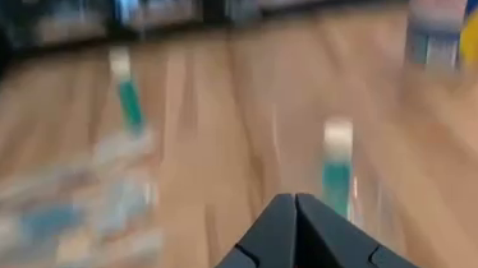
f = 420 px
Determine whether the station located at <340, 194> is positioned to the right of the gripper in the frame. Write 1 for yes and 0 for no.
1
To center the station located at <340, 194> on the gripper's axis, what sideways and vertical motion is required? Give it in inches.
2.1 to the right, then 3.9 down
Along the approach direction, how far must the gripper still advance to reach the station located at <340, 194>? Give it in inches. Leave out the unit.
7.9
